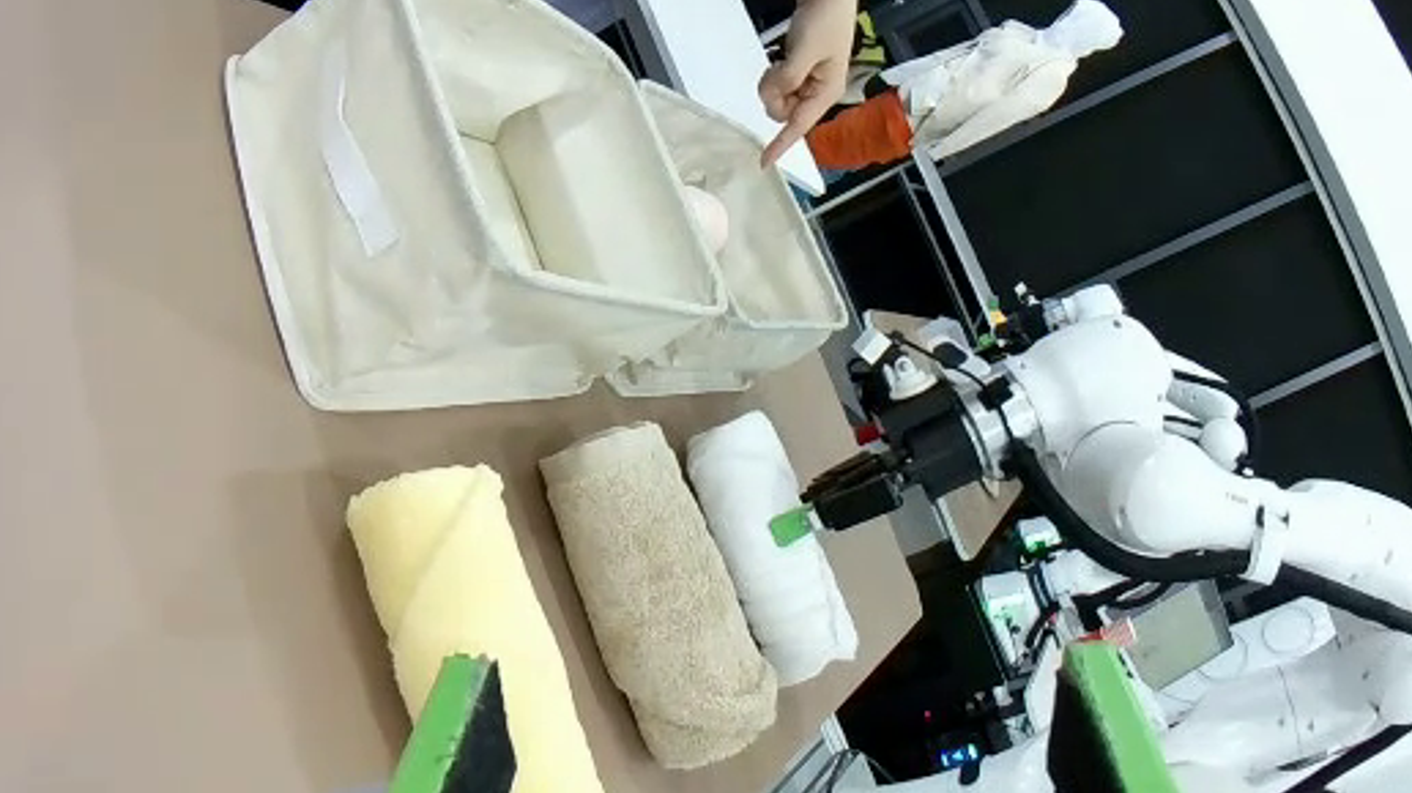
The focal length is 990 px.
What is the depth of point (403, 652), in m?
0.414
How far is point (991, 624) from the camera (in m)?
2.107
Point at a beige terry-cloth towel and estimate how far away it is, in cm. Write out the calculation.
Location: (682, 657)
Opposite edges: (587, 442), (729, 755)
Apparent size = √((729 − 587)² + (755 − 442)²) = 344 px
True size ≈ 20.4 cm
Depth = focal length × true size / apparent size = 990 × 20.4 / 344 = 58.7 cm
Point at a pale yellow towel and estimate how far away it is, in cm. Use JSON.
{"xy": [447, 575], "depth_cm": 41.8}
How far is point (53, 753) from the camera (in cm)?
26.7
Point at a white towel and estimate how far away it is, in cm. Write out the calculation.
Location: (737, 466)
Opposite edges: (722, 426), (820, 670)
Apparent size = √((820 − 722)² + (670 − 426)²) = 263 px
True size ≈ 20.7 cm
Depth = focal length × true size / apparent size = 990 × 20.7 / 263 = 77.9 cm
